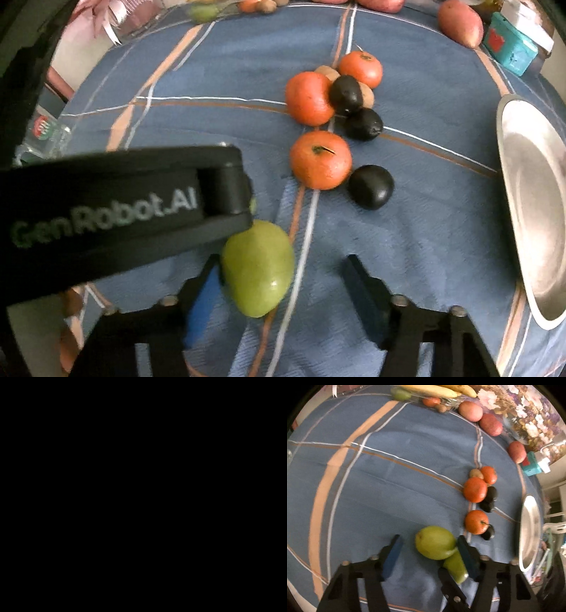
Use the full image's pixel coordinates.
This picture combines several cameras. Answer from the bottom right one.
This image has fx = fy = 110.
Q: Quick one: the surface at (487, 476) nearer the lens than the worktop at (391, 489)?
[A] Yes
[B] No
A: [B]
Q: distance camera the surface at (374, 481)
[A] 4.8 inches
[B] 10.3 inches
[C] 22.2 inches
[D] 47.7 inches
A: [A]
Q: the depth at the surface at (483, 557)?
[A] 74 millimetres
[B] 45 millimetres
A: [A]
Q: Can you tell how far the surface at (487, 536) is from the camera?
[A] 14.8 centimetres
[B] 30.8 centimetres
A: [A]
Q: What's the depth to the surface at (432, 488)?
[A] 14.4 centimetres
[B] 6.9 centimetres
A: [A]
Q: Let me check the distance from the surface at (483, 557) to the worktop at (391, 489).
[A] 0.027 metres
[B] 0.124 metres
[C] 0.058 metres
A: [B]
